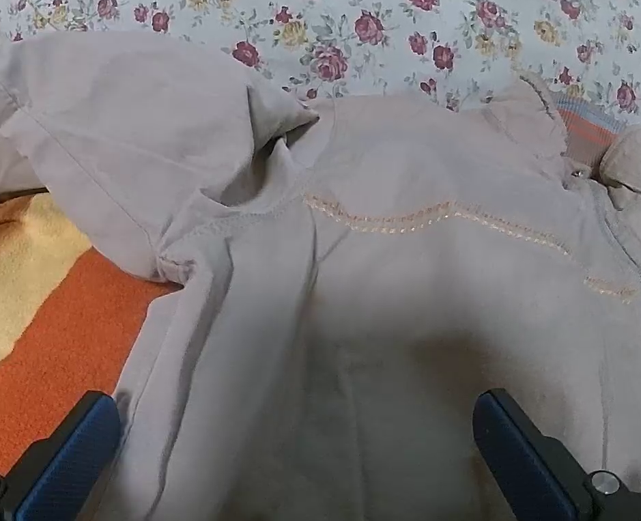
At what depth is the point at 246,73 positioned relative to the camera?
20.8cm

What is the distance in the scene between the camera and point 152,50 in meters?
0.184

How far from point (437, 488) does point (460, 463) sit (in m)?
0.010

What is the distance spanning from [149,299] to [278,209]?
0.217ft

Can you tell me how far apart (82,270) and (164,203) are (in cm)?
6.0

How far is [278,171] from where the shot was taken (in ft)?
0.682

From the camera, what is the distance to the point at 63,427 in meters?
0.081

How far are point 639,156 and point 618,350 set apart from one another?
0.205 meters

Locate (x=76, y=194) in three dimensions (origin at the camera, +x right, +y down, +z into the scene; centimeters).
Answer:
(-10.4, -2.9, 15.8)

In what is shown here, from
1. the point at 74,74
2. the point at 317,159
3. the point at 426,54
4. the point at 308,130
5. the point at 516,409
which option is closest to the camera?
the point at 516,409

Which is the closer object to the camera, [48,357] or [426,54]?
[48,357]

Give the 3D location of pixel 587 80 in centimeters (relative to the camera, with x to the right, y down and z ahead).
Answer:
(25.0, -16.8, 30.9)

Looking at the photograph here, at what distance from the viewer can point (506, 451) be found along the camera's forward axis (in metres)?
0.087

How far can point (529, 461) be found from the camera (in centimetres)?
7.7

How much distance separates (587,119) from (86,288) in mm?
391

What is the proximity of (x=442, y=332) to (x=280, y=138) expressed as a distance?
155 millimetres

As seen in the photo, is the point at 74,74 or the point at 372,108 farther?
the point at 372,108

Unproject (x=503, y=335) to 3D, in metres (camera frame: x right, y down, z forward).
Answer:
(0.061, 0.024, 0.128)

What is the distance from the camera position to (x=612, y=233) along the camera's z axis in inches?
8.73

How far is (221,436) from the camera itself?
104mm

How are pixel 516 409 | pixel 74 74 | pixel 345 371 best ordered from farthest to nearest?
pixel 74 74 > pixel 345 371 > pixel 516 409

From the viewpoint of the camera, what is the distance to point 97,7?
1.081 ft

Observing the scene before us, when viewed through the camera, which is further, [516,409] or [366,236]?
[366,236]
